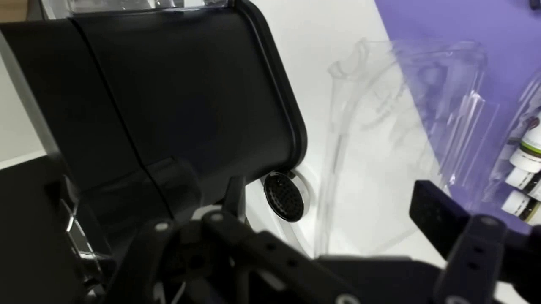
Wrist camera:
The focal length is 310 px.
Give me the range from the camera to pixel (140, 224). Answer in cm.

It's about 32.0 centimeters away.

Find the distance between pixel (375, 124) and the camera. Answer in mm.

Close to 382 millimeters.

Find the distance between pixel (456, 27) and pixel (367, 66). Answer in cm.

approx 9.7 centimeters

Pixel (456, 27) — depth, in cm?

Maybe 28.5 centimeters.

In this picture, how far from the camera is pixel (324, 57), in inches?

It's about 15.7 inches away.

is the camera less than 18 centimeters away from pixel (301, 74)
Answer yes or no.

No

